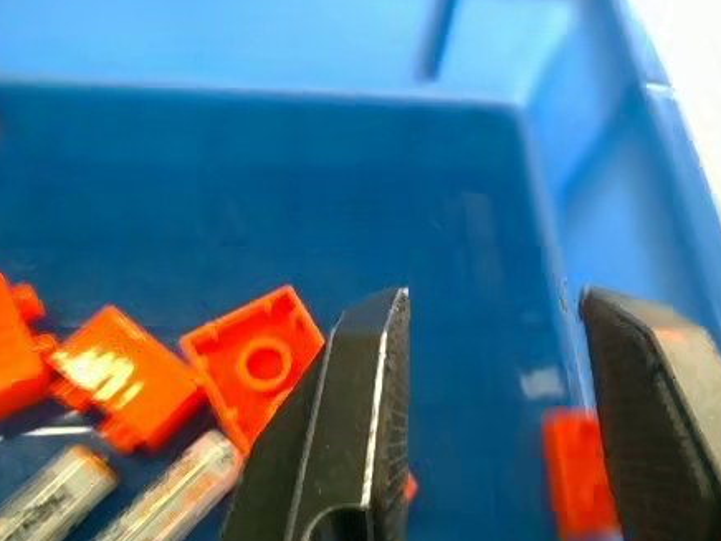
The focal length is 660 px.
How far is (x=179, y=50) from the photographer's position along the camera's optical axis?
0.189m

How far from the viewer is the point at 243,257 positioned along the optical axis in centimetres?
17.8

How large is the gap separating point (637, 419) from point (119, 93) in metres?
0.176

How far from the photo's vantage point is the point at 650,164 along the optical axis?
0.478ft

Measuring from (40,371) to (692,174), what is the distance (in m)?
0.149

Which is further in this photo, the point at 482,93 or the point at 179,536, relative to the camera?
the point at 482,93

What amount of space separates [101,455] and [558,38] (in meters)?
0.167

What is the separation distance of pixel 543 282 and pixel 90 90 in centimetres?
14.4

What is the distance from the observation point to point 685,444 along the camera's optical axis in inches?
2.39

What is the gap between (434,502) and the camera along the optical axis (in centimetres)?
15.0

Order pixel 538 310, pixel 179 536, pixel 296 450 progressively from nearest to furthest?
1. pixel 296 450
2. pixel 179 536
3. pixel 538 310

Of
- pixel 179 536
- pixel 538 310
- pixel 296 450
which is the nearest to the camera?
pixel 296 450

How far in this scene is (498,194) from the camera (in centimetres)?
19.8

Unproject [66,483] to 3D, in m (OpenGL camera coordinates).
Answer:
(-0.060, -0.044, -0.137)

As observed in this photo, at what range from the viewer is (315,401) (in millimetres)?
70

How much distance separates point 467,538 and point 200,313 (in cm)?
8.4

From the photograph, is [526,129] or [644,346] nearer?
[644,346]

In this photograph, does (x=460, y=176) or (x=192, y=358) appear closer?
(x=192, y=358)

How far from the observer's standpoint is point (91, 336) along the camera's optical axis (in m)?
0.152

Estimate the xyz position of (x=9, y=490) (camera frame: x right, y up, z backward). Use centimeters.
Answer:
(-7.4, -4.7, -14.1)

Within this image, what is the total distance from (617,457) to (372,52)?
149mm

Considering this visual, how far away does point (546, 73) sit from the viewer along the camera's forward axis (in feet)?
0.654

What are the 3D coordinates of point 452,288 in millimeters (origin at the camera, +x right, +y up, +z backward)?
(26, -5, -181)
